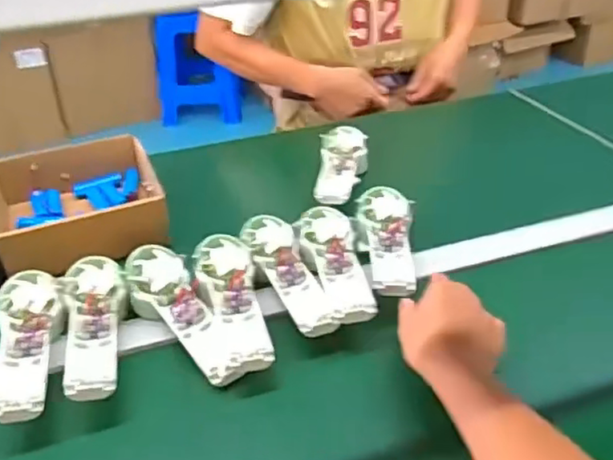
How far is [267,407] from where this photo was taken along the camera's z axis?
0.60m

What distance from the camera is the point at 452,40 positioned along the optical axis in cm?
117.1

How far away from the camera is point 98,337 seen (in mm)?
609

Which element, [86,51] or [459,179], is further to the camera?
[86,51]

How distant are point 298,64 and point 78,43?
1647 millimetres

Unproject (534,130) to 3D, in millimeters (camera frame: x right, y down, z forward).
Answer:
(341, -149, 967)

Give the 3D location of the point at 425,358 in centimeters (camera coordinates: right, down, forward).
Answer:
(9.6, 10.4, 51.8)

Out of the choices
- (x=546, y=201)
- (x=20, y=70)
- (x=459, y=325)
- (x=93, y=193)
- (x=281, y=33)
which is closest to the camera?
(x=459, y=325)

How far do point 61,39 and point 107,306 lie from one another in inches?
82.43

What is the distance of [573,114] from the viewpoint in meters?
1.50

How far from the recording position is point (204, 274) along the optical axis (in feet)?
2.19

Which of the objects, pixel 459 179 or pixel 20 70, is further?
pixel 20 70

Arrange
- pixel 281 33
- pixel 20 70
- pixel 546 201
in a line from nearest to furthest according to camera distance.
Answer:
pixel 546 201, pixel 281 33, pixel 20 70

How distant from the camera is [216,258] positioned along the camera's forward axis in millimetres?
671

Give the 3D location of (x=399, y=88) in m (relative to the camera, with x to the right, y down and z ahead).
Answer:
(0.167, -0.253, 1.144)

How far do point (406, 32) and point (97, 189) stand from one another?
2.058ft

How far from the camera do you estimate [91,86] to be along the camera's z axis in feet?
8.25

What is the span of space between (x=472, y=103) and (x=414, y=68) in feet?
0.65

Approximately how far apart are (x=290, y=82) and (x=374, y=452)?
0.72 meters

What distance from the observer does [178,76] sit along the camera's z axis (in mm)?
2447

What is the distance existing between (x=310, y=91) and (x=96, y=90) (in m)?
1.67

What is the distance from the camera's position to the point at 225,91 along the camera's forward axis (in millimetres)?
2472

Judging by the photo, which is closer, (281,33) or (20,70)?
(281,33)
